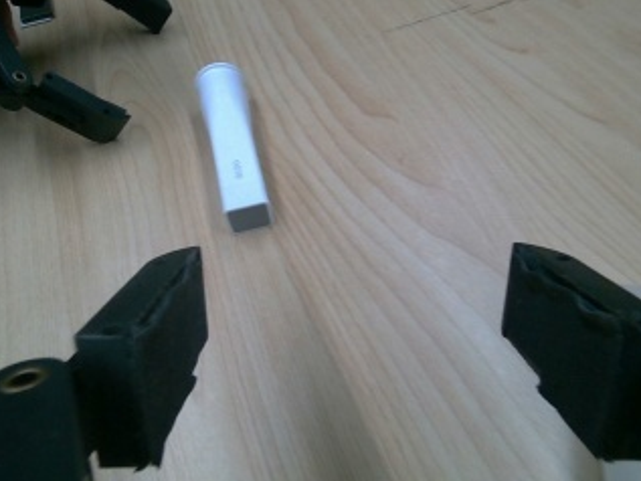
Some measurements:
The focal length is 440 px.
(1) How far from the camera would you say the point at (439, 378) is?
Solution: The camera is 16.2 cm from the point at (439, 378).
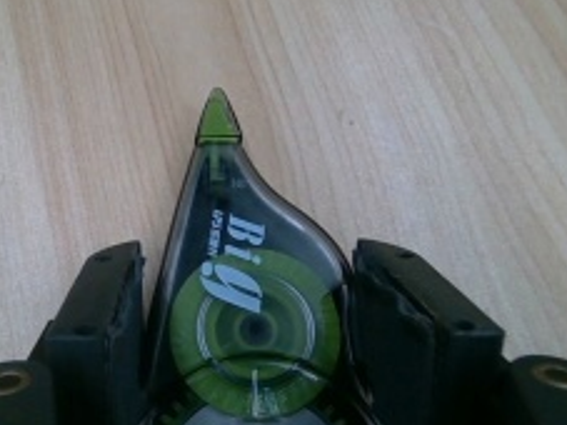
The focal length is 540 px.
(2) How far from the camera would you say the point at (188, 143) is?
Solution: The camera is 12.2 cm from the point at (188, 143).
